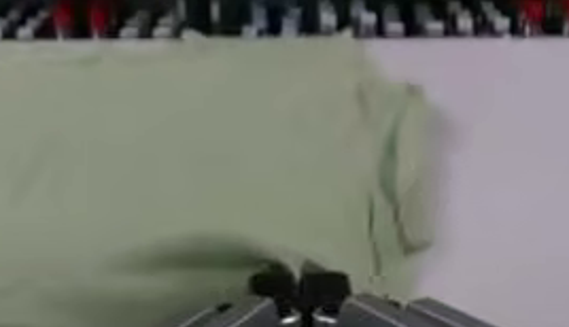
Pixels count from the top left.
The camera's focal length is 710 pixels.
Which one is less deep in the scene, the point at column 451, row 145 or the point at column 162, row 43?
=> the point at column 451, row 145
From this vantage point, how far off is the point at column 521, row 308? Roughly is fine.
=> around 14 inches
Can you measure the point at column 60, row 100 to the point at column 325, row 94? Roughly is fine.
=> around 9 inches
Say how much deeper the point at column 444, row 1 sits than the point at column 60, row 100. Roughly is fine.
=> around 39 inches
Can you tell how far the point at column 325, row 94 is from the camera? Roughly is fine.
=> around 23 inches
what is distance between the point at column 521, row 308 and the point at column 162, row 43
Roughly is fine.
=> around 18 inches
